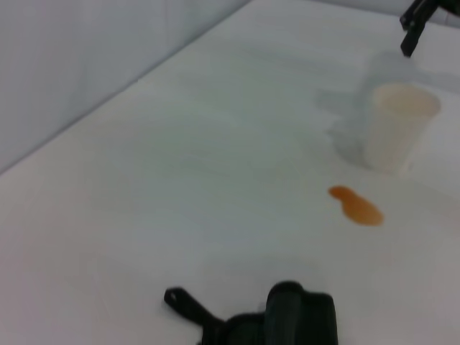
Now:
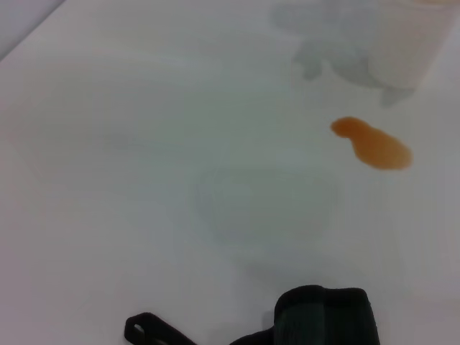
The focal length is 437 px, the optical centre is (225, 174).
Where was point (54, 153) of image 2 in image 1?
[126, 177]
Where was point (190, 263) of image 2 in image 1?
[213, 263]
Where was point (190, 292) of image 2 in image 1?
[210, 281]
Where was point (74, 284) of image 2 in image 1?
[131, 263]
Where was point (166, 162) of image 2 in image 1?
[204, 195]
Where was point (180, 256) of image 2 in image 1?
[206, 257]
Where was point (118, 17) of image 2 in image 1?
[182, 91]
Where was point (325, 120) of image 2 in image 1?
[324, 185]
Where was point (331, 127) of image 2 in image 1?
[328, 191]
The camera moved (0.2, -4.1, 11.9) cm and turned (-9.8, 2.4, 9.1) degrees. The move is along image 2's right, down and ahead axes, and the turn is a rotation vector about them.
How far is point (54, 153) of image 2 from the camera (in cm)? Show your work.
In image 1: (126, 177)
Lens distortion: small
Without the rotation = (126, 177) rotated by (9.8, -2.4, -9.1) degrees = (101, 119)
Shift in x = 101 - 54 = 47 px
Pixels from centre = 101 - 225 = -124 px
Depth = (focal length · move right - pixels from centre · move ahead) / shift = (437 · 0.2 - (-124) · 11.9) / 47 = (87.4 - (-1475.6)) / 47 = 1563 / 47 = 33.3 cm
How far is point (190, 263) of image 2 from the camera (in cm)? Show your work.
In image 1: (213, 263)
Lens distortion: small
Without the rotation = (213, 263) rotated by (9.8, -2.4, -9.1) degrees = (203, 190)
Shift in y = 190 - 263 = -73 px
Pixels from centre = 190 - 174 = 16 px
Depth = (focal length · move down - pixels from centre · move ahead) / shift = (437 · (-4.1) - 16 · 11.9) / (-73) = (-1791.7 - 190.4) / (-73) = -1982.1 / (-73) = 27.2 cm
